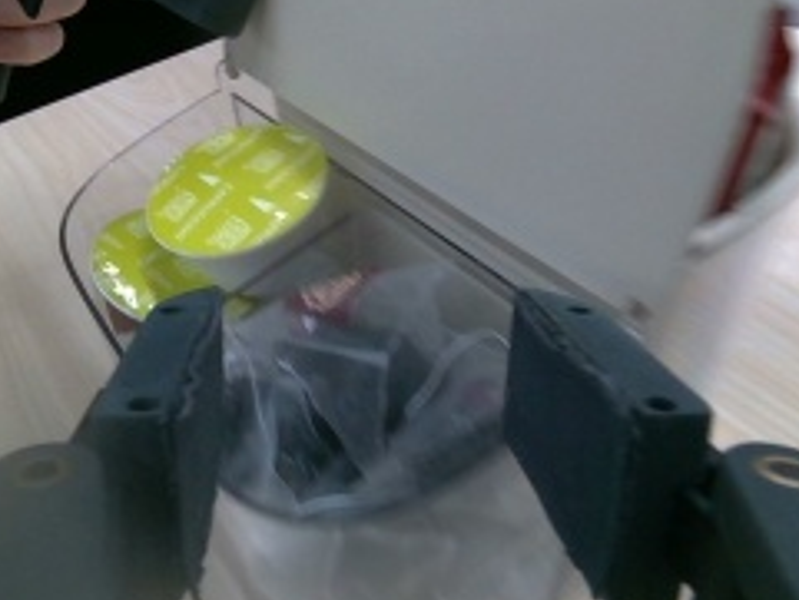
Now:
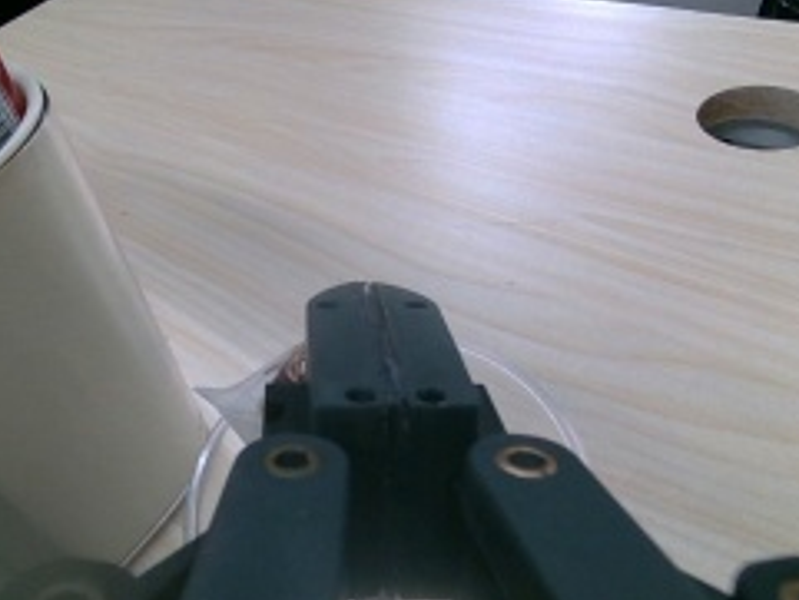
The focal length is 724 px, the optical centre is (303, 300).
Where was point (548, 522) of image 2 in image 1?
on the gripper
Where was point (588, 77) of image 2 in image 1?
out of view
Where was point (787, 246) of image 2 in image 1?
out of view
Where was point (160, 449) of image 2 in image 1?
hidden
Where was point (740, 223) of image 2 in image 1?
out of view
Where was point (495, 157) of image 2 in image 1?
out of view
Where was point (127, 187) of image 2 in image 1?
hidden
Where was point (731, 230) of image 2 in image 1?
out of view
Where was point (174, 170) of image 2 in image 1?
hidden
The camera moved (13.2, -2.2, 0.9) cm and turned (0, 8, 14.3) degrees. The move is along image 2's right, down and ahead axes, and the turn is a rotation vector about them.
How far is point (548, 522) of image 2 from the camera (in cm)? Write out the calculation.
Same point in image 1: it moves with the camera, so can't triangulate
Depth by eye ≈ 6.2 cm
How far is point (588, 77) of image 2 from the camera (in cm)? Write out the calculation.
Same point in image 1: out of view, so can't triangulate
Depth by eye ≈ 36.1 cm
